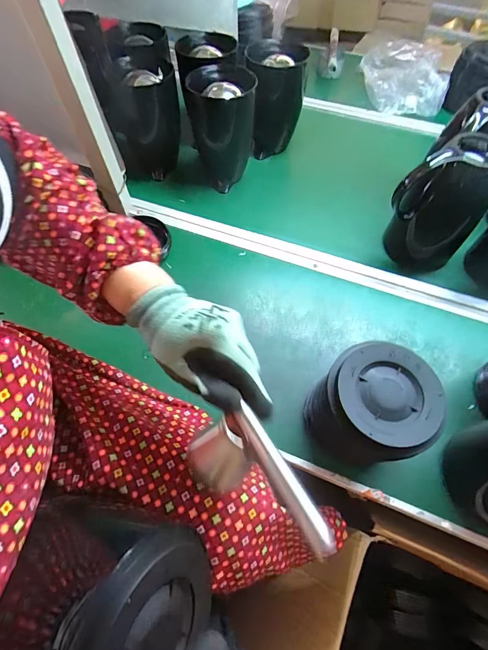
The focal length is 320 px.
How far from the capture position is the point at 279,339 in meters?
0.530

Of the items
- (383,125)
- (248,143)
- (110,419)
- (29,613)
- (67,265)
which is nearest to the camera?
(29,613)

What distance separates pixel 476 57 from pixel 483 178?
0.558 m

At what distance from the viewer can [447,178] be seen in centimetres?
51.8

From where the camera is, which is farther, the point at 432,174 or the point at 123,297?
the point at 432,174

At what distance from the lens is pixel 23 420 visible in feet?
0.712

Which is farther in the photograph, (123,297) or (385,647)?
(385,647)

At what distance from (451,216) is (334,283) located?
9.07 inches

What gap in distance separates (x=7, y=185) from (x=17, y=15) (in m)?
0.353

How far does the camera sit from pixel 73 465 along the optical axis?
0.317 metres

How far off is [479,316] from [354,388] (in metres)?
0.356

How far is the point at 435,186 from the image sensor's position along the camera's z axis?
1.752 feet

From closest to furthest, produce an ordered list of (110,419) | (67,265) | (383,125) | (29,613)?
(29,613)
(67,265)
(110,419)
(383,125)

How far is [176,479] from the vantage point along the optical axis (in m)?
0.303

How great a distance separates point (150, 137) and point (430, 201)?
0.572 m

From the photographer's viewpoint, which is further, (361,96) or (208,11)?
(361,96)

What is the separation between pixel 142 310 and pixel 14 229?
136 mm

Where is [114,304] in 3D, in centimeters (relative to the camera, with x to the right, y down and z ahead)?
(-12.1, -1.9, 30.0)

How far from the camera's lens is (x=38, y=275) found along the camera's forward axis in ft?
1.120

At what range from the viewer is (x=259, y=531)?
30.2 centimetres

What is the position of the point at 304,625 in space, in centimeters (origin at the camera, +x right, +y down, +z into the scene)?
(7.6, 38.0, 40.4)

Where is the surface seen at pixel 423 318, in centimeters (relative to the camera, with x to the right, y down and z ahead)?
(30.6, -1.1, 54.6)

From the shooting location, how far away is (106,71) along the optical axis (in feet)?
2.004
